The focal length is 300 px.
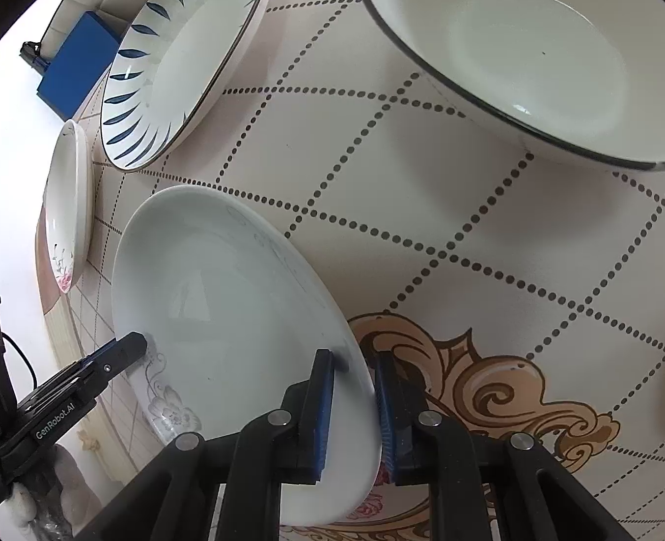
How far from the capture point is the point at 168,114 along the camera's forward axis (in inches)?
6.60

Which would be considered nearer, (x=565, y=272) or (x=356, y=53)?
(x=565, y=272)

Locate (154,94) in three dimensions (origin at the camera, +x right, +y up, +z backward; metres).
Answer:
(-0.138, 0.135, -0.174)

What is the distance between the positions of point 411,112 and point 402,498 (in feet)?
0.641

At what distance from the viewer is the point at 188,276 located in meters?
0.167

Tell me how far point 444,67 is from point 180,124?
0.518 ft

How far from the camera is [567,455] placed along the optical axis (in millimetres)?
91

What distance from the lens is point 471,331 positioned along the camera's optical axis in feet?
0.354

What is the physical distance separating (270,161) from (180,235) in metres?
0.067

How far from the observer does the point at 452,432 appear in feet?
0.219

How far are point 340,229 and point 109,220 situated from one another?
0.780ft

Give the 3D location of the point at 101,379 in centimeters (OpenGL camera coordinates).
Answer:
(-14.7, -6.6, -13.9)

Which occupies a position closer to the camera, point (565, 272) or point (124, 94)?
point (565, 272)

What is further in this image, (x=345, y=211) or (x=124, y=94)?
(x=124, y=94)

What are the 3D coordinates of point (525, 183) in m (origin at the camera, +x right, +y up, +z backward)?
(0.070, 0.033, -0.091)

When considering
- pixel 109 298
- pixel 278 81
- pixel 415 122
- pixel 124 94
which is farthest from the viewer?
pixel 109 298

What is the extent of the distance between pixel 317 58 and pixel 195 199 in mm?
88

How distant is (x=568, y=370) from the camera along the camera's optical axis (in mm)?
91

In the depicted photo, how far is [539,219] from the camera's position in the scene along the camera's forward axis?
0.297 feet

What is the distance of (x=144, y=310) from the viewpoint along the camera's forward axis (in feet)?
0.600

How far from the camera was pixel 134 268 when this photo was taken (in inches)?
6.74

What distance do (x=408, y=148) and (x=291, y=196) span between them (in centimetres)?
5.6

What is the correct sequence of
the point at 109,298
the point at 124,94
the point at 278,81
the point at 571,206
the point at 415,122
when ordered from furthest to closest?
the point at 109,298, the point at 124,94, the point at 278,81, the point at 415,122, the point at 571,206
